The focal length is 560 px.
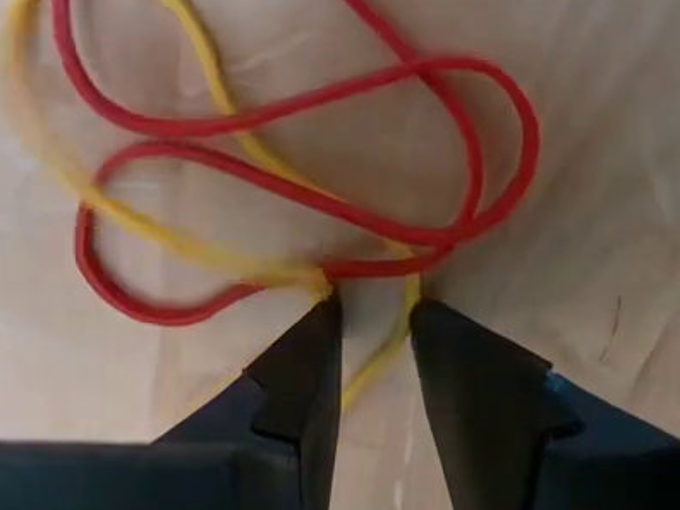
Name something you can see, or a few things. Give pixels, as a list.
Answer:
- yellow rubber band (127, 225)
- red rubber band (473, 155)
- yellow strand (366, 366)

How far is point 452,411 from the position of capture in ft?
0.29

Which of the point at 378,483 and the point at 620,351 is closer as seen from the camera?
the point at 620,351

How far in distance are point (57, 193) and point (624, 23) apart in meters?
0.09

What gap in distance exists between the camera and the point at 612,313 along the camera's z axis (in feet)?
0.33

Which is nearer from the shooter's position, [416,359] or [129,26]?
[129,26]

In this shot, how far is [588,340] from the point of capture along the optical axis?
10.5 centimetres

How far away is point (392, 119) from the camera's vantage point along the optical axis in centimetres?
8.2

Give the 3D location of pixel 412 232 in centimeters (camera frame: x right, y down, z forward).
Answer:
(1.2, -0.4, 9.2)

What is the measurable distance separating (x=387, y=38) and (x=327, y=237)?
3.3 cm

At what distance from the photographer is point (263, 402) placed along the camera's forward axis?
67mm

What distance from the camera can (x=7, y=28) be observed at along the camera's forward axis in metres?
0.08

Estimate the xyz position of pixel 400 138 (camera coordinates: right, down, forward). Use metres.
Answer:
(0.009, -0.018, 0.084)

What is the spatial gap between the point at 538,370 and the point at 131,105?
7.0cm

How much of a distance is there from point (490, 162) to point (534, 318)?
3.3cm

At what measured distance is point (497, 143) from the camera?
0.08 metres

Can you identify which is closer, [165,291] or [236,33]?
[236,33]

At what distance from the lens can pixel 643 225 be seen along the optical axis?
9.1 centimetres
